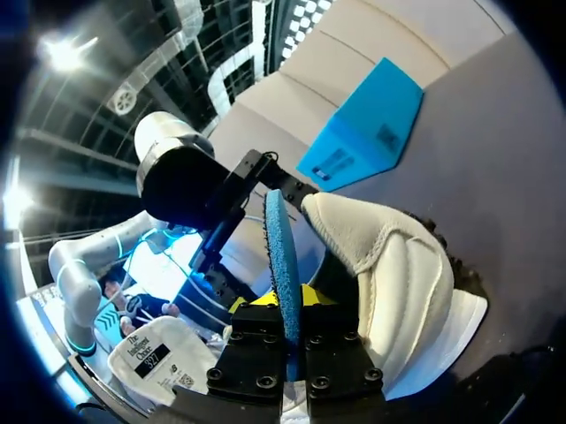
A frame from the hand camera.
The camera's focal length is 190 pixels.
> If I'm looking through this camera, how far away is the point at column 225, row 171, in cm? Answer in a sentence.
Relative to the camera, the point at column 225, row 171 sits at a depth of 15.6 cm.
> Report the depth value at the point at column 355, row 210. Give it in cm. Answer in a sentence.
The estimated depth of the point at column 355, row 210 from the camera is 7.8 cm.
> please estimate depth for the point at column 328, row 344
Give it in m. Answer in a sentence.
The z-distance from the camera to the point at column 328, row 344 is 0.061 m.
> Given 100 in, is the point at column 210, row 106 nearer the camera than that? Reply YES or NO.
NO.
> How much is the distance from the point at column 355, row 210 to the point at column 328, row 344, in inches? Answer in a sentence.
From the point at column 355, row 210 to the point at column 328, row 344 it is 2.3 in.
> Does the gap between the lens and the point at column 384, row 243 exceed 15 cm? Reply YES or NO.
NO.
